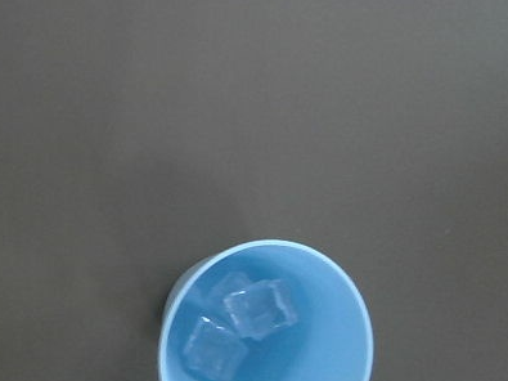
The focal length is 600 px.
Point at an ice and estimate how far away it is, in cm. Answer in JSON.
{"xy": [260, 308], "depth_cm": 28.9}
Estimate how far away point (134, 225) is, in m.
0.29
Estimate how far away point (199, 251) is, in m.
0.29
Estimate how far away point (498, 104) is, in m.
0.33
